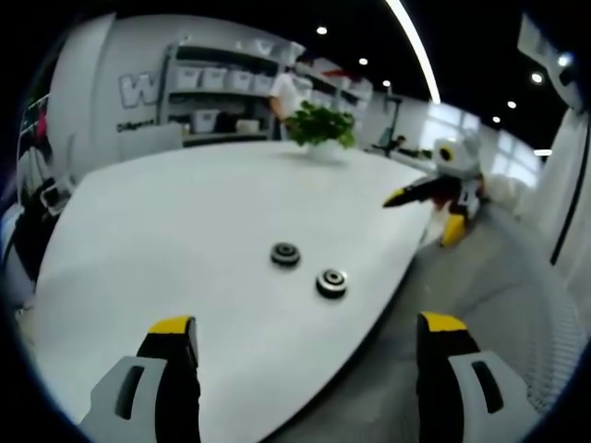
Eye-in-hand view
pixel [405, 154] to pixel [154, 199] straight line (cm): 384
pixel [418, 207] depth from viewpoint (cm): 64
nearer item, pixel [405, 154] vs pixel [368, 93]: pixel [405, 154]
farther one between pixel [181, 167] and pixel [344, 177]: pixel [344, 177]
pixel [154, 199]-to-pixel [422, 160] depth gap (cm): 271
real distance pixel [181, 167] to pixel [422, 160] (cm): 386
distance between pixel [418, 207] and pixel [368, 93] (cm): 441
